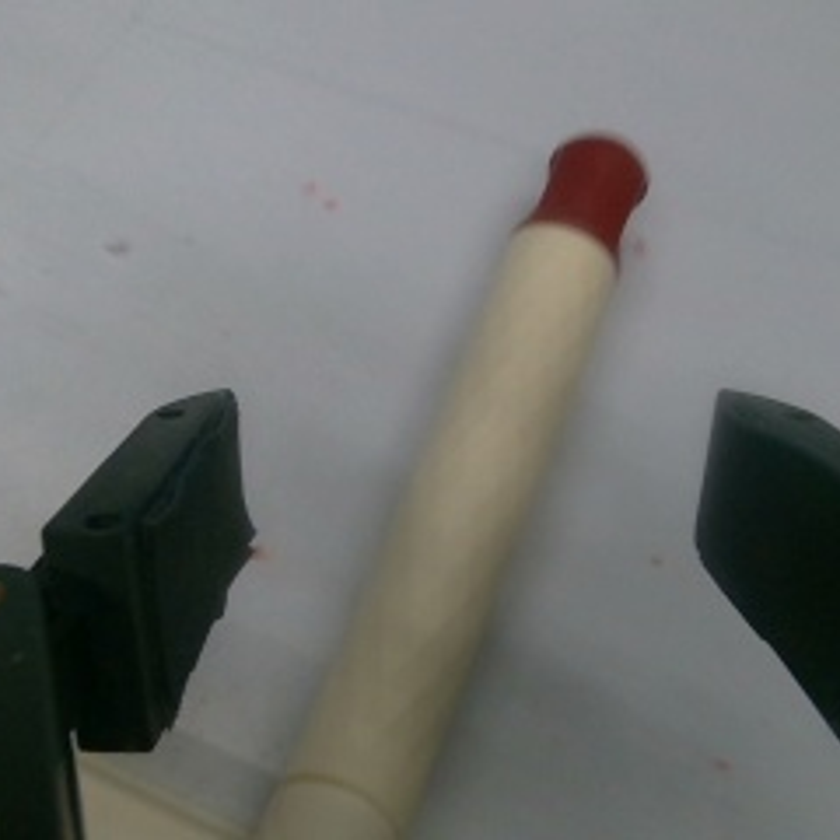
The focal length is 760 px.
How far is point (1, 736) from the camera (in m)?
0.053
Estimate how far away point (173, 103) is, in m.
0.176
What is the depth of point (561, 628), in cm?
13.6
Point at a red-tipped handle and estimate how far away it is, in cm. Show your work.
Position in the image: (596, 183)
Edge pixels: (551, 171), (635, 205)
Size in pixels = sqrt((635 - 551)^2 + (205 - 171)^2) = 91 px
Actual size: about 1.9 cm
Distance = focal length * actual size / size in pixels = 760 * 1.9 / 91 = 15.9 cm
